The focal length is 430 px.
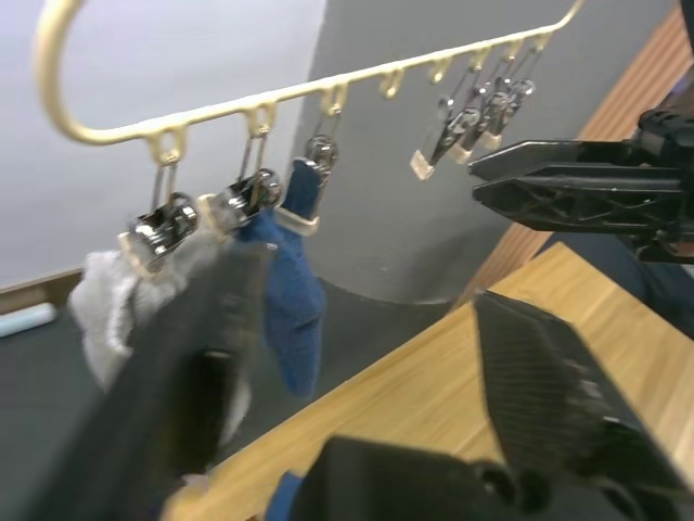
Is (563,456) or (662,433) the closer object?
(563,456)

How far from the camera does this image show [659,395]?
451mm

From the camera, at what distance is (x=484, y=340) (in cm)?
9.7

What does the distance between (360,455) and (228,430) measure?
3.5cm

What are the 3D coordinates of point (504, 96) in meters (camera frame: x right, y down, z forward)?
(0.078, -0.080, 0.207)

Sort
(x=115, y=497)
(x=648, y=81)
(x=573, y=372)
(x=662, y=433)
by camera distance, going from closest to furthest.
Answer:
(x=115, y=497)
(x=573, y=372)
(x=662, y=433)
(x=648, y=81)

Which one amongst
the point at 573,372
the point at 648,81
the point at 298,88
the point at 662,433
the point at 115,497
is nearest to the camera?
the point at 115,497

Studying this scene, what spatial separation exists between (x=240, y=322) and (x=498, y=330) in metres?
0.055

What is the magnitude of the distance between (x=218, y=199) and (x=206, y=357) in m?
0.122

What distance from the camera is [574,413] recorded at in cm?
6.6

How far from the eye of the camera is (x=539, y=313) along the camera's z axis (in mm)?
86

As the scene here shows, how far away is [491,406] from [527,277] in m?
0.557

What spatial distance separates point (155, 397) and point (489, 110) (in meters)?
0.206

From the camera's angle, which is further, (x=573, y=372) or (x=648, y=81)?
(x=648, y=81)

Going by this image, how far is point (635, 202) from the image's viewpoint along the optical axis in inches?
5.69

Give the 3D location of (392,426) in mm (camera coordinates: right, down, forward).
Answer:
(41, 145, 373)

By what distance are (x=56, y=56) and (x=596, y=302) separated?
611mm

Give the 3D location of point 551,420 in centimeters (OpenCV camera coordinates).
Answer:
(3.4, 2.7, 7.0)

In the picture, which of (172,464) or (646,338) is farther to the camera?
(646,338)

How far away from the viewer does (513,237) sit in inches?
23.65

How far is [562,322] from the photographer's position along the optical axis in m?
0.083

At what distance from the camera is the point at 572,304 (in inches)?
21.67

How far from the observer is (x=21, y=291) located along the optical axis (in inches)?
32.34
